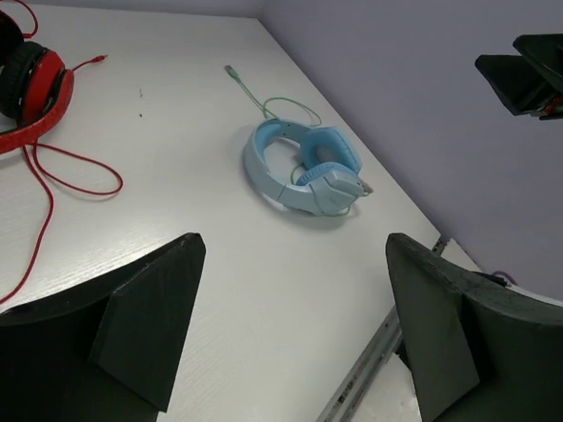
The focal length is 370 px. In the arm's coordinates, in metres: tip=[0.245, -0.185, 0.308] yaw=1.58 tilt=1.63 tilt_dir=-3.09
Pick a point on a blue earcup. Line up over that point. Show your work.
Blue earcup: at (320, 170)
Spot straight below the gripper: (121, 408)
Error right in the image ≈ 0.170 m
Error up in the image ≈ 0.341 m
Image right, in the arm's axes = (cos(yaw), sin(yaw)) = (cos(1.58), sin(1.58)) = (-0.009, 1.000)
Image up, in the arm's axes = (-sin(yaw), cos(yaw)) = (-1.000, -0.009)
Move = error right × image right + error up × image up = 0.170 × (-0.009, 1.000) + 0.341 × (-1.000, -0.009) = (-0.343, 0.167) m
Goal = tip + move = (0.245, -0.185) + (-0.343, 0.167) = (-0.098, -0.018) m
Length of the move = √((-0.343)² + 0.167²) = 0.381 m
Lined up before moving (within 0.02 m)? 0.381 ≥ 0.02, so no
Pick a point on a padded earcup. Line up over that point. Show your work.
Padded earcup: at (22, 60)
Spot straight below the gripper: (121, 408)
Error right in the image ≈ -0.210 m
Error up in the image ≈ 0.273 m
Image right, in the arm's axes = (cos(yaw), sin(yaw)) = (cos(1.58), sin(1.58)) = (-0.009, 1.000)
Image up, in the arm's axes = (-sin(yaw), cos(yaw)) = (-1.000, -0.009)
Move = error right × image right + error up × image up = -0.210 × (-0.009, 1.000) + 0.273 × (-1.000, -0.009) = (-0.271, -0.212) m
Goal = tip + move = (0.245, -0.185) + (-0.271, -0.212) = (-0.026, -0.397) m
Length of the move = √((-0.271)² + (-0.212)²) = 0.344 m
Lined up before moving (within 0.02 m)? 0.344 ≥ 0.02, so no
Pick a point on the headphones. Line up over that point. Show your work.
Headphones: at (331, 186)
Spot straight below the gripper: (121, 408)
Error right in the image ≈ 0.188 m
Error up in the image ≈ 0.314 m
Image right, in the arm's axes = (cos(yaw), sin(yaw)) = (cos(1.58), sin(1.58)) = (-0.009, 1.000)
Image up, in the arm's axes = (-sin(yaw), cos(yaw)) = (-1.000, -0.009)
Move = error right × image right + error up × image up = 0.188 × (-0.009, 1.000) + 0.314 × (-1.000, -0.009) = (-0.316, 0.185) m
Goal = tip + move = (0.245, -0.185) + (-0.316, 0.185) = (-0.071, 0.000) m
Length of the move = √((-0.316)² + 0.185²) = 0.366 m
Lined up before moving (within 0.02 m)? 0.366 ≥ 0.02, so no
